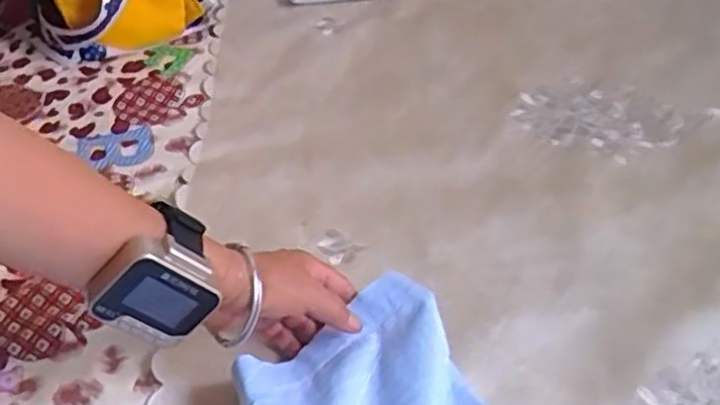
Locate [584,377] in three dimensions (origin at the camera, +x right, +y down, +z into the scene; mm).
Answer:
(149, 118, 532)

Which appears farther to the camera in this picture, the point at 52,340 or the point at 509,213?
the point at 509,213

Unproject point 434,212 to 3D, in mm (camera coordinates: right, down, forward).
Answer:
(62, 8, 659)

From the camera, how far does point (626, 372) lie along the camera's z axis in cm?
53.3

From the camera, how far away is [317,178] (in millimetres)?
695

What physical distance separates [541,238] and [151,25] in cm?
48.0

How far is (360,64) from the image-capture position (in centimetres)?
80.9

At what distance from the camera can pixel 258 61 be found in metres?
0.84

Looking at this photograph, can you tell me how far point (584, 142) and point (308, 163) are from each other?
0.26 metres

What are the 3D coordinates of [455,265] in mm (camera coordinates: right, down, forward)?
(74, 50, 613)

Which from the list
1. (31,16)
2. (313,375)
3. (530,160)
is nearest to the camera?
(313,375)

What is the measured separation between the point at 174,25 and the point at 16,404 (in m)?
0.47

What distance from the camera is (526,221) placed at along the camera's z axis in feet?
2.14

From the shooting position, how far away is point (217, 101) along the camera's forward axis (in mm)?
783

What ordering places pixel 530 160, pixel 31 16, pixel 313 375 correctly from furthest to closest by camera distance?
1. pixel 31 16
2. pixel 530 160
3. pixel 313 375

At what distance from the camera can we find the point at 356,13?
873 millimetres

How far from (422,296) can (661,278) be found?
0.20 meters

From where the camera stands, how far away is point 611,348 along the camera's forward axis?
549 millimetres

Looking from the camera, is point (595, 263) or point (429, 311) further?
point (595, 263)

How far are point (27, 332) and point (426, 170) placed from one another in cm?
37.6

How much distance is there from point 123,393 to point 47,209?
0.587 feet

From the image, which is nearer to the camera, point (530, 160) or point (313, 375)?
point (313, 375)

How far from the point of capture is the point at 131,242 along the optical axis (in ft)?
1.28
